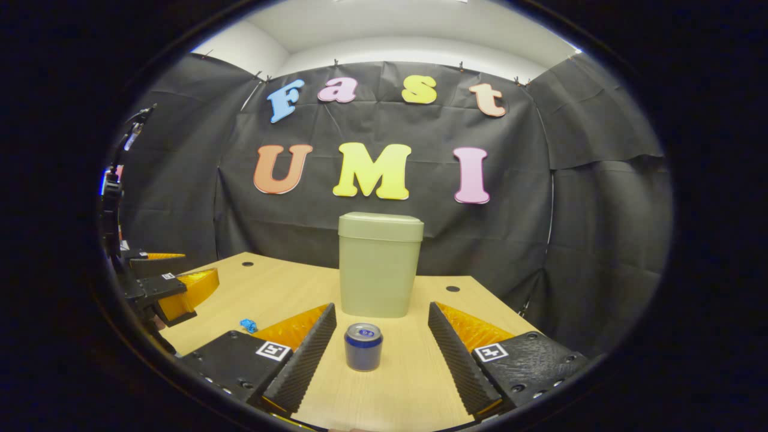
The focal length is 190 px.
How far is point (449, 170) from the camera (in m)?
0.816
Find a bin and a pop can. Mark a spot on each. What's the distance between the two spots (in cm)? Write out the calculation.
Bin: at (380, 263), depth ≈ 43.0 cm
Pop can: at (363, 348), depth ≈ 21.6 cm
Offset in the image plane ≈ 9.8 cm
Depth offset = 43.0 − 21.6 = 21.4 cm
Straight-line distance = √(offset in the image plane² + depth offset²) = √(9.8² + 21.4²) = 23.5 cm
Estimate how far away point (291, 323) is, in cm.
10.4
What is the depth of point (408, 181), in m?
0.850
